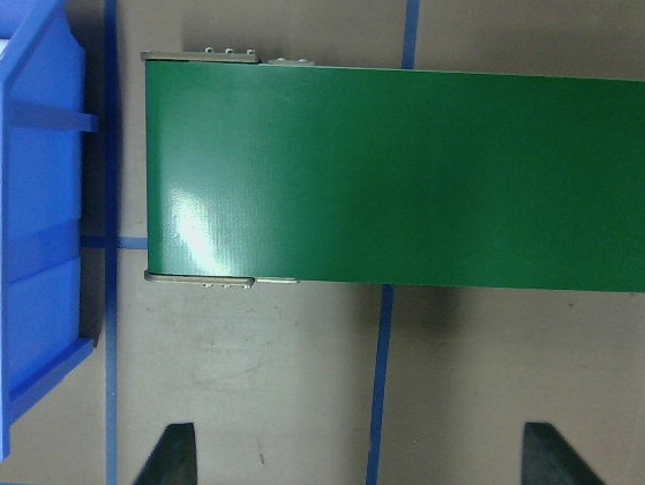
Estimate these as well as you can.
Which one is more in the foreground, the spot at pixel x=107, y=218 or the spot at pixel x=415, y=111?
spot at pixel x=415, y=111
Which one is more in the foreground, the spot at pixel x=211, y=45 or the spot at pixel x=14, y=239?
spot at pixel x=14, y=239
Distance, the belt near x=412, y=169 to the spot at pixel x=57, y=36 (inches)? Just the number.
10.5
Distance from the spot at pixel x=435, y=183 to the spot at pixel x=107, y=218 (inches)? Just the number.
10.7
